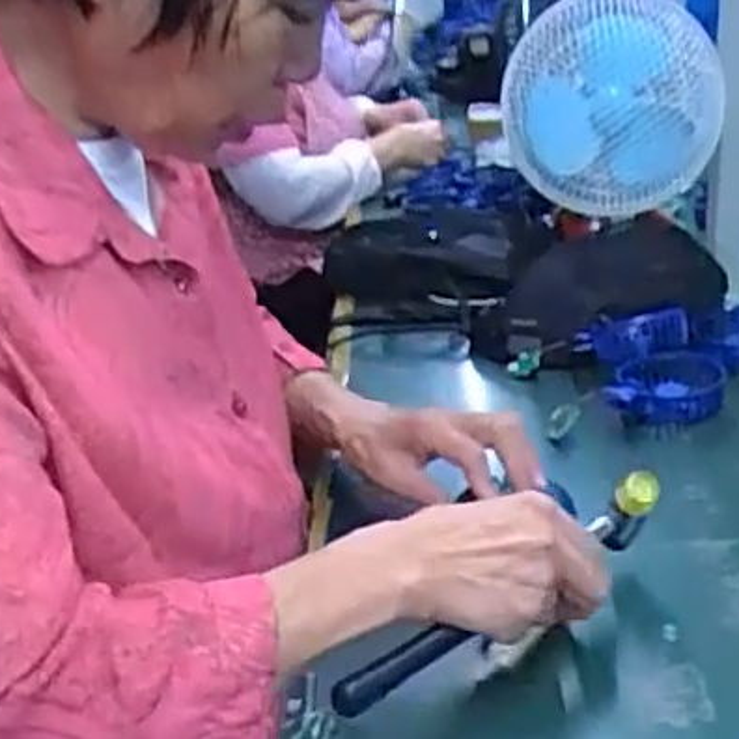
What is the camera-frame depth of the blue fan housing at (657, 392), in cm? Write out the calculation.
Edges: (603, 387), (725, 387)
True size across the line of sight: about 10.5 cm
Apparent size = 725 - 603 = 122 px
Focal length: about 1080 px
Distance from the camera = focal length * true size / apparent size = 1080 * 10.5 / 122 = 93.0 cm
